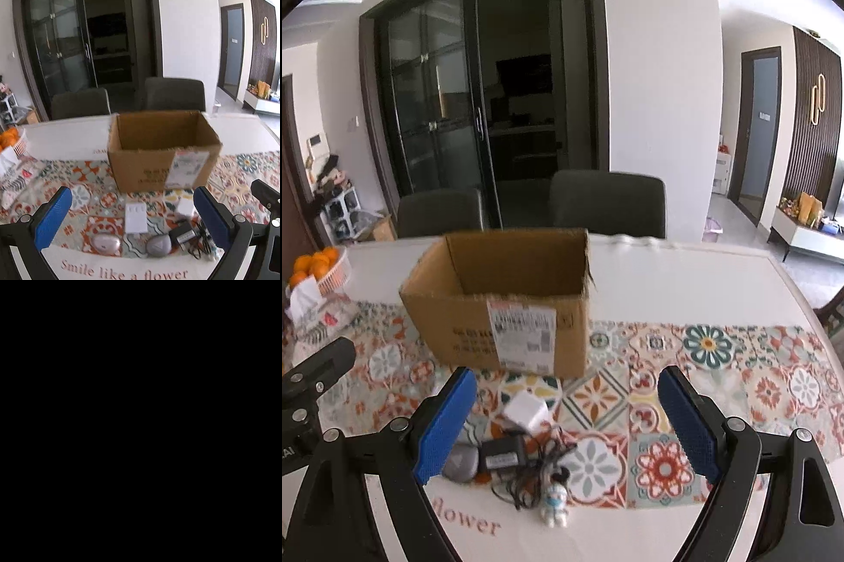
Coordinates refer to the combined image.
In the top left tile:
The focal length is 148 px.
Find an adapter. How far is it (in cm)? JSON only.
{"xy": [182, 234], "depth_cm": 25.3}
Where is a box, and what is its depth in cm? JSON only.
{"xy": [163, 151], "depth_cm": 26.9}
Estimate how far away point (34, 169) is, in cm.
42.3
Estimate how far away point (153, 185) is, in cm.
34.2
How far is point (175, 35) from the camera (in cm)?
103.7
